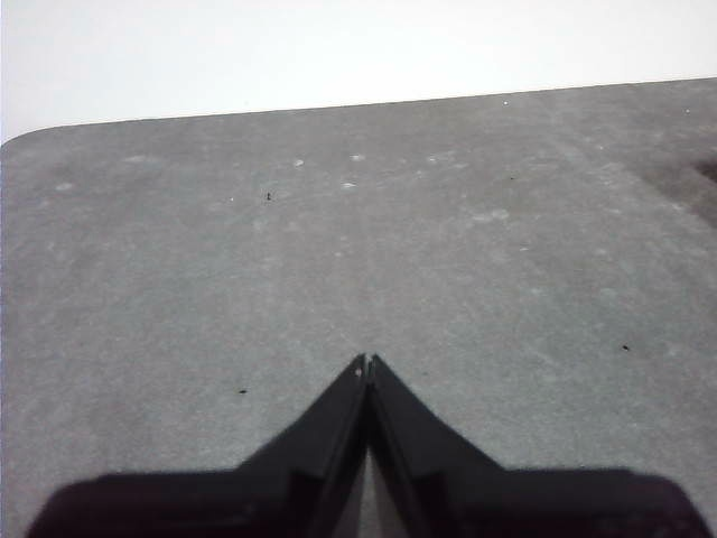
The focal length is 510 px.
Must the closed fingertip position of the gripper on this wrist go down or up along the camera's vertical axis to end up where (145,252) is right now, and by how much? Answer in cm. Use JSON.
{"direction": "up", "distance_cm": 4.0}

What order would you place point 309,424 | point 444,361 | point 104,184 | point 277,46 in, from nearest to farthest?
point 309,424, point 444,361, point 104,184, point 277,46

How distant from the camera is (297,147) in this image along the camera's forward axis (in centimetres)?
57.6

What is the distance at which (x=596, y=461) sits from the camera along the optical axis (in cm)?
23.1

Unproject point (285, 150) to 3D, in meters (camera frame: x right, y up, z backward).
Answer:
(-0.092, 0.133, -0.571)

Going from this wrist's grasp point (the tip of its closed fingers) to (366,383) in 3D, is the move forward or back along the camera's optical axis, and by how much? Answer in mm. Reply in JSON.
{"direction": "back", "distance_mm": 20}

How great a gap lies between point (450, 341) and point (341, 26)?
0.492m

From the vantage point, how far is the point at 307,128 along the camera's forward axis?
62.9 centimetres

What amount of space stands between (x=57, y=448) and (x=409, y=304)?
208 millimetres

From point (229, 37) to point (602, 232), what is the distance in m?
0.496

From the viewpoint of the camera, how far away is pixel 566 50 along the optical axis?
0.688m

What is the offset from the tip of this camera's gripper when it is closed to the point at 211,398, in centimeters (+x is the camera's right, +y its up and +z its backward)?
(-8.3, -4.2, -14.0)

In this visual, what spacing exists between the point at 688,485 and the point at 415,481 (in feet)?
0.677

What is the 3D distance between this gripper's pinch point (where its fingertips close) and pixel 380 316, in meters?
0.190

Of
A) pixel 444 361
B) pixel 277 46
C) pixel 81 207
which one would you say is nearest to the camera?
pixel 444 361

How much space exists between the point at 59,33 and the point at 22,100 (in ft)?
0.343

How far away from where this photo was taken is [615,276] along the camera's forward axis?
348mm

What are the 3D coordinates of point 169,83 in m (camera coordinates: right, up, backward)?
(-0.252, 0.238, -0.654)

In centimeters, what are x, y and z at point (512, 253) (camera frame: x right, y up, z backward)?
(10.8, 1.2, -37.7)

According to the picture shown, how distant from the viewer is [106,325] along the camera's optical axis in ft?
1.073

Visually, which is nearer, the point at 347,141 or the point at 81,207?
the point at 81,207

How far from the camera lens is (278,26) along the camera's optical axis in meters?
0.631

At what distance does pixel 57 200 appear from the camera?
1.596 feet

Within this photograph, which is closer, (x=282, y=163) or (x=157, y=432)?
(x=157, y=432)

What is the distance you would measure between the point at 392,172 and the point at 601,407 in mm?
317

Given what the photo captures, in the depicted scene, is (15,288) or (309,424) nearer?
(309,424)

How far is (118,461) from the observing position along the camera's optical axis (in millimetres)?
242
